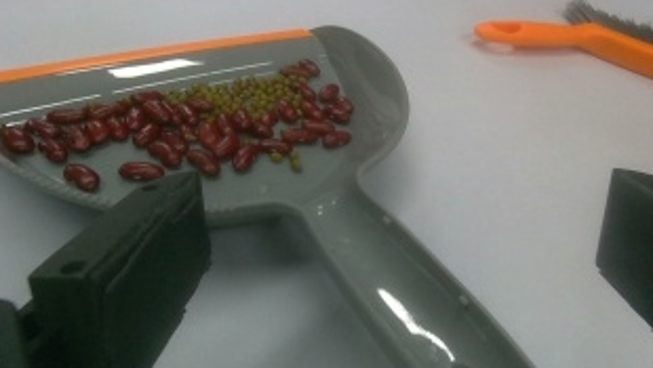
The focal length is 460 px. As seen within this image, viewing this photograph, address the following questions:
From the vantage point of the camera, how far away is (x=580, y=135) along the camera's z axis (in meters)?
0.259

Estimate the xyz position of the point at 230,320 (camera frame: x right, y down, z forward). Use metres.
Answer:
(-0.031, 0.044, 0.152)

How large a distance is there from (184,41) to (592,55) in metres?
0.302

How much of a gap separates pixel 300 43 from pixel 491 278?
0.563ft

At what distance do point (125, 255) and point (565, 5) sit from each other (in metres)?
0.469

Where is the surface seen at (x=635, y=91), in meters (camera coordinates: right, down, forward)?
(0.224, -0.067, 0.312)

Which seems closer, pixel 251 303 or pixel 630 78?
pixel 251 303

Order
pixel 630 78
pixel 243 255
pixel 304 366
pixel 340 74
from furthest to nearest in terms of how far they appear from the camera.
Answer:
pixel 630 78, pixel 340 74, pixel 243 255, pixel 304 366

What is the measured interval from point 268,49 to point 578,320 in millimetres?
202

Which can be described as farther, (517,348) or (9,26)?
(9,26)

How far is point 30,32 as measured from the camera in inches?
9.69

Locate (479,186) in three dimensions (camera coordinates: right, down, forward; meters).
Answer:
(0.074, 0.001, 0.216)

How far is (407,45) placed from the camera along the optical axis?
304 millimetres

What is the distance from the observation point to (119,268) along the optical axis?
6.5cm

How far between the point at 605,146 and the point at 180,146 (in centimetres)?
23.4

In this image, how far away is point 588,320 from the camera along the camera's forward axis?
17.2cm

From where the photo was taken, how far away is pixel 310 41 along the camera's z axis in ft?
0.897

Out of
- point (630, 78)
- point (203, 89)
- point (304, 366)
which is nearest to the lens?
point (304, 366)

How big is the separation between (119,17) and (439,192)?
0.209 meters

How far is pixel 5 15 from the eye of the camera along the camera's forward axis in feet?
0.831

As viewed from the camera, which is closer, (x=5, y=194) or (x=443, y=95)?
(x=5, y=194)

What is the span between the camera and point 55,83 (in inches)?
8.35

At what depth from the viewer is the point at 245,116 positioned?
0.216 meters
